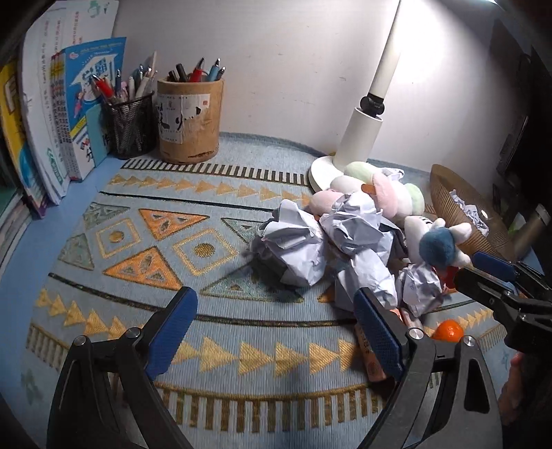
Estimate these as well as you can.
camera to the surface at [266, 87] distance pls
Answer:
0.284 meters.
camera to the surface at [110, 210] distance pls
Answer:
0.198 meters.
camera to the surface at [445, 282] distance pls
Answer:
0.148 meters.
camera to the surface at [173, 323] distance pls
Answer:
0.081 meters.
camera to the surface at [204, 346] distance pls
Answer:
0.134 meters.
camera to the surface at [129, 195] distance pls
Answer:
0.221 meters.
